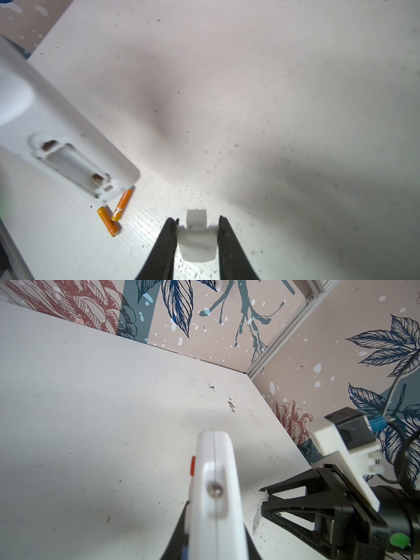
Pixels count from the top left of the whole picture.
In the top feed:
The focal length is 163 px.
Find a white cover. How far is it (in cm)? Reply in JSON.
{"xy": [197, 243], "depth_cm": 9.5}
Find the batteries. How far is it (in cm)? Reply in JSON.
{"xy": [121, 204], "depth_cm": 22.4}
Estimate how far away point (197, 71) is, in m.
0.27
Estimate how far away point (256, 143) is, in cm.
20.8
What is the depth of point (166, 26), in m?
0.32
